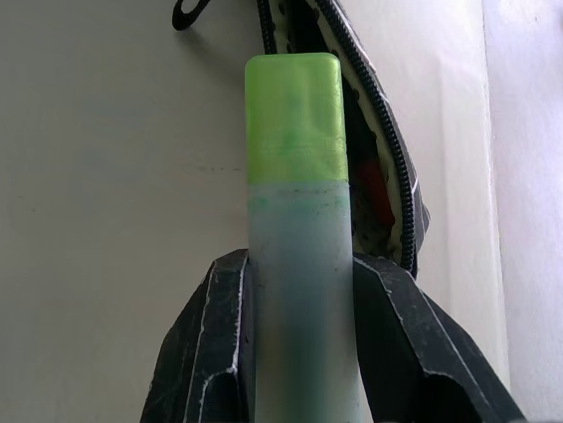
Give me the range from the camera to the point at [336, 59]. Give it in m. 0.096 metres
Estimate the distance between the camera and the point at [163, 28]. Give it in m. 0.176 metres
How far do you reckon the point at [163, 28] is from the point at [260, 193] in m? 0.126 metres
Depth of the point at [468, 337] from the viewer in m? 0.064 metres
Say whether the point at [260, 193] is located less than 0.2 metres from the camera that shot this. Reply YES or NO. YES
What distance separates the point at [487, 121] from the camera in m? 0.288 metres
